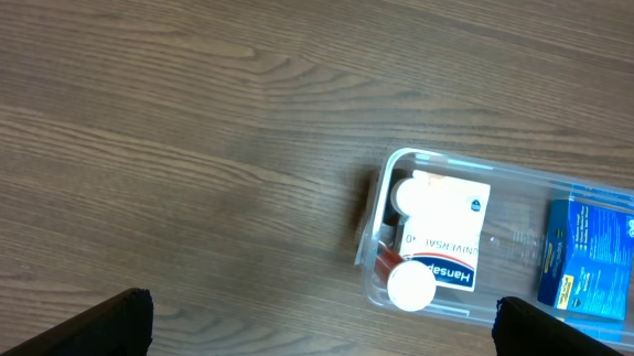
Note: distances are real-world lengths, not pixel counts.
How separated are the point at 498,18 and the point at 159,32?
0.378 metres

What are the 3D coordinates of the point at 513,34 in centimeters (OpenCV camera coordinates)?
(22.5, -16.5, 40.7)

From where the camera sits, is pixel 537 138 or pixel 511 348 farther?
pixel 537 138

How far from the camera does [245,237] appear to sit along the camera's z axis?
0.376 m

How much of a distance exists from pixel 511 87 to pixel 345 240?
0.839 ft

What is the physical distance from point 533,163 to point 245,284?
1.135 feet

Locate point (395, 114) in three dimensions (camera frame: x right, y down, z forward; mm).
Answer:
(86, -70, 393)

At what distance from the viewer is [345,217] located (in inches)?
15.09

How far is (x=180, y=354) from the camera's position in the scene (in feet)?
1.198

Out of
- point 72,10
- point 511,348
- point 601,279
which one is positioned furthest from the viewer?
point 72,10

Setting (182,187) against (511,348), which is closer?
(511,348)

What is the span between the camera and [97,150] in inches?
14.63

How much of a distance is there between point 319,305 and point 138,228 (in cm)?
20.4

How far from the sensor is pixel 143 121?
0.376 m

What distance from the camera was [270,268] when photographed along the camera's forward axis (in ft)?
1.232

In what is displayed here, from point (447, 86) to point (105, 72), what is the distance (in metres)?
0.368

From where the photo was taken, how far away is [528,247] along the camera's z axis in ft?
1.288

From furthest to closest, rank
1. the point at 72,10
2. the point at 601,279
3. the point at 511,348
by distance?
the point at 72,10, the point at 601,279, the point at 511,348

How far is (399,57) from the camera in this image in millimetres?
397

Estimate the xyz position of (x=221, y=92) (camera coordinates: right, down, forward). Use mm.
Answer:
(-102, -91, 383)

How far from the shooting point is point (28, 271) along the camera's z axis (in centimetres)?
36.1

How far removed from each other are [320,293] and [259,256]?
0.247 ft

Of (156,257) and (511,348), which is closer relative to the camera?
(511,348)
